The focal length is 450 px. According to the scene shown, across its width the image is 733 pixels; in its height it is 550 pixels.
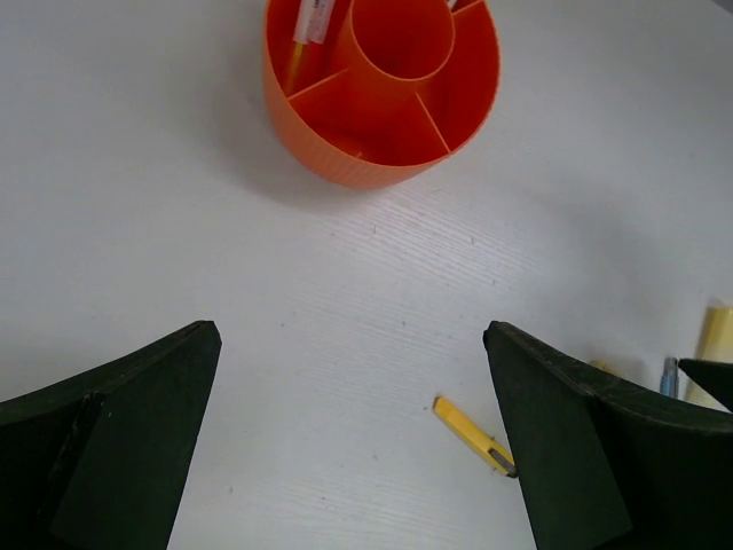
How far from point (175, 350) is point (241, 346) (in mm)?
223

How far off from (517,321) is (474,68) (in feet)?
0.696

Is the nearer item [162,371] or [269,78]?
[162,371]

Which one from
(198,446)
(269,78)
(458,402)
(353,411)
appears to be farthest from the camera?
(458,402)

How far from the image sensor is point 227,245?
332 millimetres

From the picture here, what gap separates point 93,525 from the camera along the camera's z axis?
84 mm

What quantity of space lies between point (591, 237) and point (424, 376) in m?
0.207

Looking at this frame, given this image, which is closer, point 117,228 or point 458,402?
point 117,228

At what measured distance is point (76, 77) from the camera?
1.002ft

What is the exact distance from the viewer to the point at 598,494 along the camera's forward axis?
0.078 m

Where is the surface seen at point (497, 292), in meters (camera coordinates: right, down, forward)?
(0.111, 0.010, 0.391)

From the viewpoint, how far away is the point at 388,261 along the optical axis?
1.198 ft

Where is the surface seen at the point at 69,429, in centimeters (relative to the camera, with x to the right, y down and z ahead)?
(-5.2, 2.6, 7.7)

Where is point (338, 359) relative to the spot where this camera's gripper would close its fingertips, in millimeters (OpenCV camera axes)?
(-19, 45, 205)

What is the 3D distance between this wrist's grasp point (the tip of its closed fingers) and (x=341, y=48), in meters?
0.180

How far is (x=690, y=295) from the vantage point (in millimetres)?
449

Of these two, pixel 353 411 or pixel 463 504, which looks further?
pixel 463 504

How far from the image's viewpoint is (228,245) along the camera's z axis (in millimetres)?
332

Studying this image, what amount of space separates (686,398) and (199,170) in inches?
19.75

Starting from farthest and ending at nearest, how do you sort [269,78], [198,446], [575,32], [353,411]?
[575,32]
[353,411]
[198,446]
[269,78]

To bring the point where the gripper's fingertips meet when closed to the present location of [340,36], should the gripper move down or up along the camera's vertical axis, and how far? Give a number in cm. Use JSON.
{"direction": "up", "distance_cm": 15.5}

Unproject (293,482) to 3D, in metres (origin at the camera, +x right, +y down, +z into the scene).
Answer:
(-0.059, 0.156, 0.345)

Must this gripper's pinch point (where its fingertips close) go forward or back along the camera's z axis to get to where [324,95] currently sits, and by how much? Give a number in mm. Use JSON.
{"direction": "forward", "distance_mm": 123}

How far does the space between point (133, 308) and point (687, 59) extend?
562mm

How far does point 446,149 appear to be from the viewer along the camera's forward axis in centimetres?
27.3

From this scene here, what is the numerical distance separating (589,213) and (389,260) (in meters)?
0.201

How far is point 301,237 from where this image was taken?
1.137 ft
